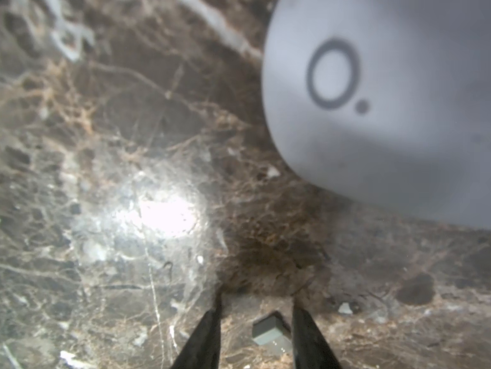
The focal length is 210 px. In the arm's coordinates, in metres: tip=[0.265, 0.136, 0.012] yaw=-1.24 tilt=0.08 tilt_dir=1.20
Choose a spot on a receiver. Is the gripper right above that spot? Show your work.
Receiver: at (270, 334)
Spot straight below the gripper: (254, 314)
Offset right in the picture ≈ 0.007 m
Offset up in the picture ≈ -0.008 m
Picture right, in the arm's axes = (cos(yaw), sin(yaw)) = (cos(-1.24), sin(-1.24)) = (0.325, -0.946)
Picture up, in the arm's axes = (-sin(yaw), cos(yaw)) = (0.946, 0.325)
Move = offset right × picture right + offset up × picture up = 0.007 × (0.325, -0.946) + (-0.008) × (0.946, 0.325) = (-0.005, -0.009) m
Target = tip + move = (0.265, 0.136) + (-0.005, -0.009) = (0.260, 0.127) m
Length of the move = √((-0.005)² + (-0.009)²) = 0.010 m
Lined up (within 0.02 m)? 0.010 < 0.02, so yes
